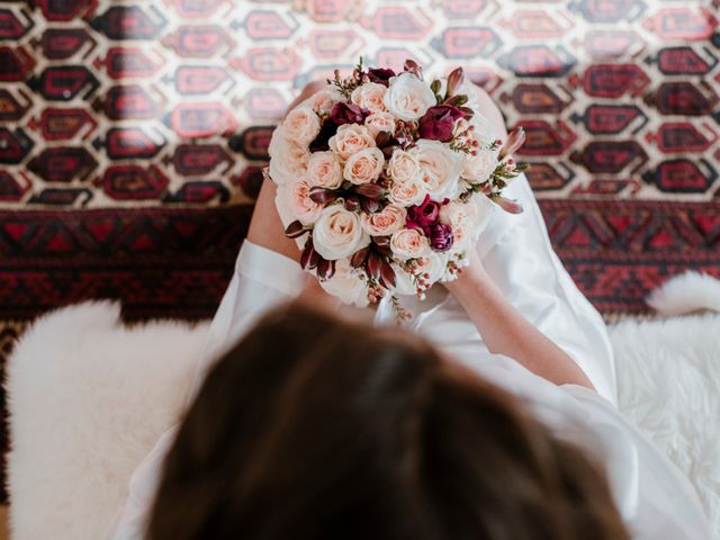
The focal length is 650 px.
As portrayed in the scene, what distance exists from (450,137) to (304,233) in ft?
0.78

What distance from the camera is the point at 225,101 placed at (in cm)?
155

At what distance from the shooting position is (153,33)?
1.56 m

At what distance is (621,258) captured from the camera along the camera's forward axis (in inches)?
60.0

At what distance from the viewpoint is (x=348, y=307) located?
109 cm

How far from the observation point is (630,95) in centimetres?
158

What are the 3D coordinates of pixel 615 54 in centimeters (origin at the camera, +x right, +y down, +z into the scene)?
(63, -53, 159)

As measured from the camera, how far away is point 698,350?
1192 millimetres

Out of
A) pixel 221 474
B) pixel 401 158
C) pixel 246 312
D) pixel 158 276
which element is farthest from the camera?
pixel 158 276

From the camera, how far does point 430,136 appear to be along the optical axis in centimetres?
85

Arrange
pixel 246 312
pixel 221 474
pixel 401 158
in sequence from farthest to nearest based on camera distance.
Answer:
1. pixel 246 312
2. pixel 401 158
3. pixel 221 474

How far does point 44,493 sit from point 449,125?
2.91ft

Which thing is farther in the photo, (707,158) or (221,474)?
(707,158)

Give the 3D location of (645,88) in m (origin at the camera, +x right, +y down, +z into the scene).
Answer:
(0.70, -0.45, 1.59)

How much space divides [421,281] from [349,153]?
0.67 feet

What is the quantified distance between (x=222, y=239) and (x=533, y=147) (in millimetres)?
779

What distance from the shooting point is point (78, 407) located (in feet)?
3.67

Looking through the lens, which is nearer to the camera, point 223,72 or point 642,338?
point 642,338

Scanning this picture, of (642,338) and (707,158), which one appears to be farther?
(707,158)

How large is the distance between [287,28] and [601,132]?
0.80 m

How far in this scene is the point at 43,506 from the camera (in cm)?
107

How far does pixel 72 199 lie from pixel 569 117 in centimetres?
121

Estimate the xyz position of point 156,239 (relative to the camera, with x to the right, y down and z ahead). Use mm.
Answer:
(-477, -73, 1518)
